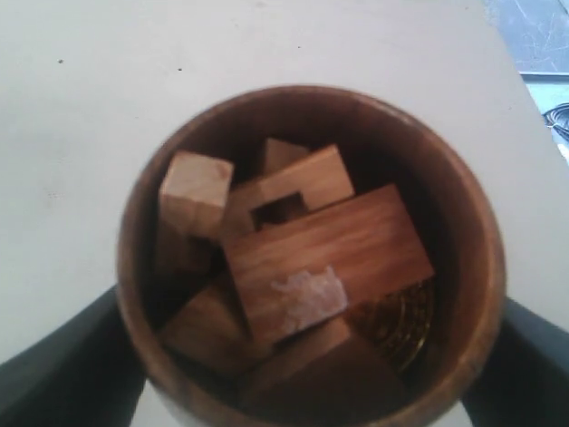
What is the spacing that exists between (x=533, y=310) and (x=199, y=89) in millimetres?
251

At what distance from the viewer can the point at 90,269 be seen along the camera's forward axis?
0.23 metres

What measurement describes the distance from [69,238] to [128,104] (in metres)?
0.10

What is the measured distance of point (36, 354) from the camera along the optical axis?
7.7 cm

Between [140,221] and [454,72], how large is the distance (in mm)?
333

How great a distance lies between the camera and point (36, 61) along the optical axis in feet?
1.03

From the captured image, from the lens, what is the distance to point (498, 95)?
34.5cm

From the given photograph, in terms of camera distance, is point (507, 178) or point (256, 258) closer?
point (256, 258)

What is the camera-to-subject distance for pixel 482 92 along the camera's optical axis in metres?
0.34

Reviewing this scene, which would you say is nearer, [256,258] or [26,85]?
[256,258]

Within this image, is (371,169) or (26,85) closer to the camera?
(371,169)

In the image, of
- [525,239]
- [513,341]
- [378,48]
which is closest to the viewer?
[513,341]

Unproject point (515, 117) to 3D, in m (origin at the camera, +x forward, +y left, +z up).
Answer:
(0.333, -0.171, 0.072)

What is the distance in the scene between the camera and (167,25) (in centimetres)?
35.1

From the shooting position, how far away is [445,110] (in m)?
0.33

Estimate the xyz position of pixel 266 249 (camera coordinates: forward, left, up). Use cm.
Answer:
(9.2, 0.4, -0.7)

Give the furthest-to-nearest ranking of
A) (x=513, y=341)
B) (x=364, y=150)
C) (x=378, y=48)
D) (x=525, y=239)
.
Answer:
(x=378, y=48), (x=525, y=239), (x=364, y=150), (x=513, y=341)

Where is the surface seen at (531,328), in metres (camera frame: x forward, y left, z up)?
(0.084, -0.045, -0.021)

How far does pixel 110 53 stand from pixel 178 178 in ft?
0.93

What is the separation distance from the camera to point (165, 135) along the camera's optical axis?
0.29 m

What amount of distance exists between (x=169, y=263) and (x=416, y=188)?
2.32 inches

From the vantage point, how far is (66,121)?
0.29 meters

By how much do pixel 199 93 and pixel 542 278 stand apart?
0.806ft
